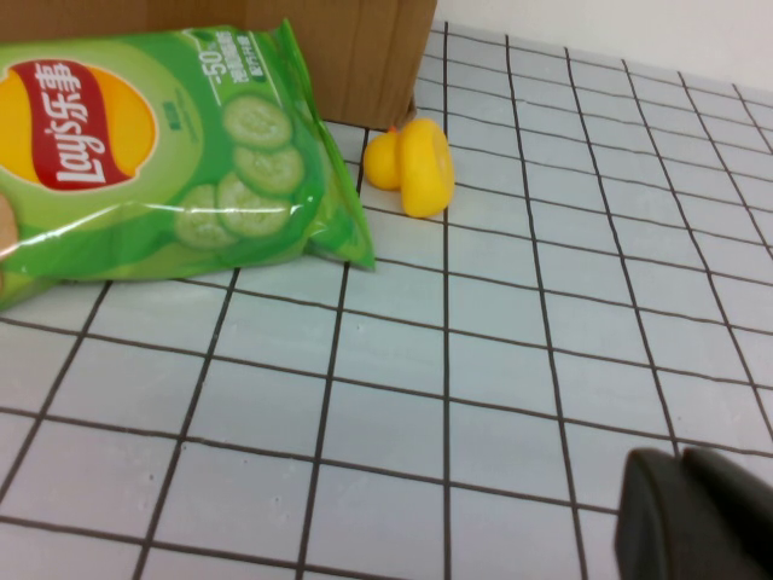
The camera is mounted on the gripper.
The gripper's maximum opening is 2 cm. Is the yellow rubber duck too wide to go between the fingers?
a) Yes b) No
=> a
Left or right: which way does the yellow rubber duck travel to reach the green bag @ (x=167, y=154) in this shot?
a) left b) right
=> a
